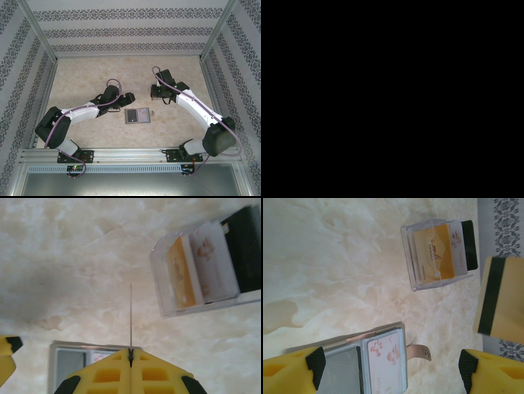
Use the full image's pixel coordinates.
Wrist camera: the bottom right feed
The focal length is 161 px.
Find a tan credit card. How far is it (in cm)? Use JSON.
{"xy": [502, 300], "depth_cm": 16.5}
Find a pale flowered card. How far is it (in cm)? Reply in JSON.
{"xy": [385, 359], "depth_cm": 21.0}
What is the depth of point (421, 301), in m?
0.292
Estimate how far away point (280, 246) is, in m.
0.139
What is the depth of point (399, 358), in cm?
22.9
